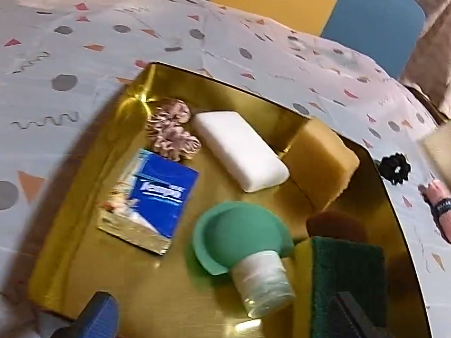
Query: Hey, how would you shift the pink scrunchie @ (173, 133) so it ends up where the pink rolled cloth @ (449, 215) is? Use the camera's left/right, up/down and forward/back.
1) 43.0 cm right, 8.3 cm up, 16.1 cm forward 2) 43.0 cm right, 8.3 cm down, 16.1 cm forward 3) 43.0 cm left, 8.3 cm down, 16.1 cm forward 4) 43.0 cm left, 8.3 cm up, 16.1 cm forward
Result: 2) 43.0 cm right, 8.3 cm down, 16.1 cm forward
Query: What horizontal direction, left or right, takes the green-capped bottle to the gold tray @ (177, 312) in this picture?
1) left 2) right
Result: 1) left
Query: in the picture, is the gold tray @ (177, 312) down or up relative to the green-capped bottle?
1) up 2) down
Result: 2) down
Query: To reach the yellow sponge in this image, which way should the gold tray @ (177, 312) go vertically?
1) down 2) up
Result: 2) up
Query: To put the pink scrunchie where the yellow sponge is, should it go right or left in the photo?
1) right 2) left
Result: 1) right
